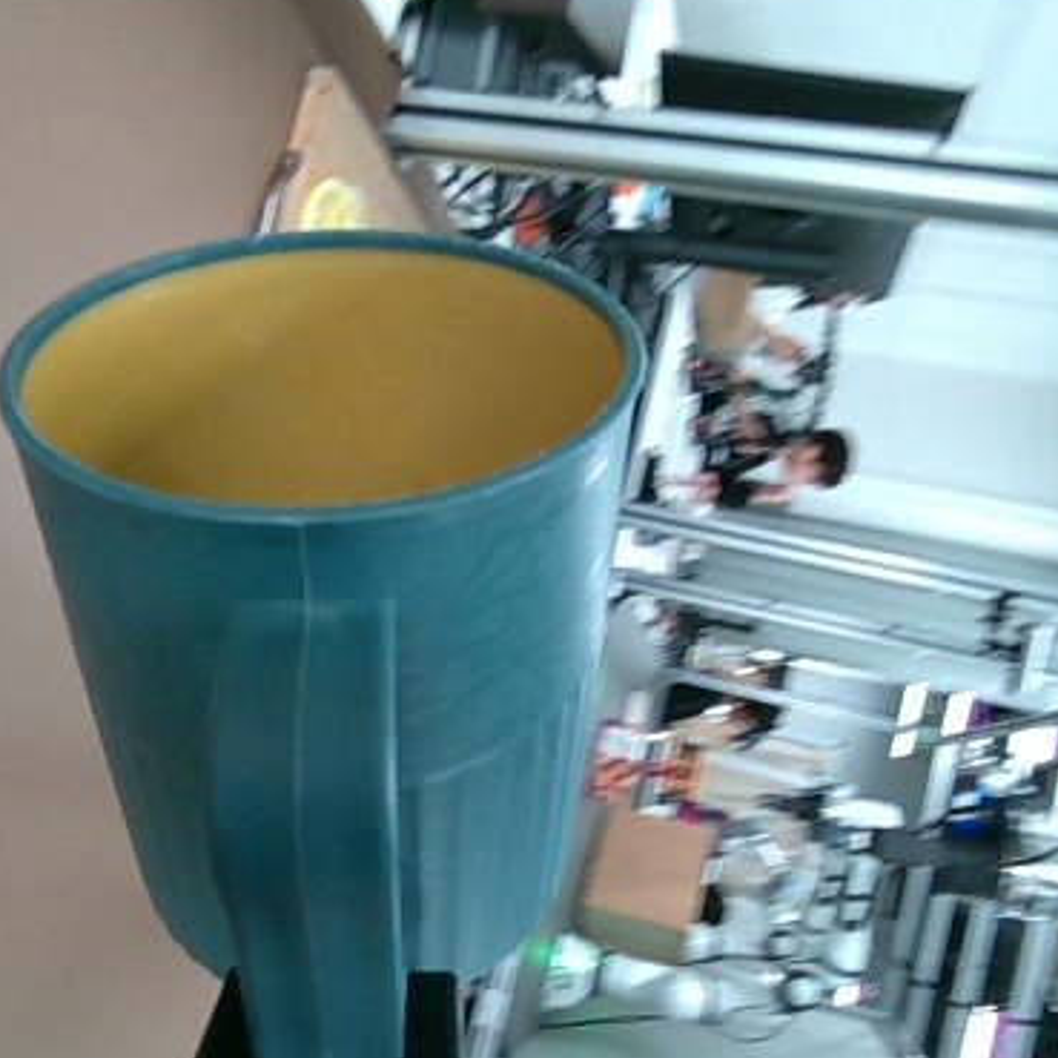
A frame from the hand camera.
Tip to tip, the cup measures about 10.9 centimetres.
Judging by eye, the cup is 17.5 centimetres from the camera.
A grasp on the cup requires a jaw opening of about 6.3 centimetres.
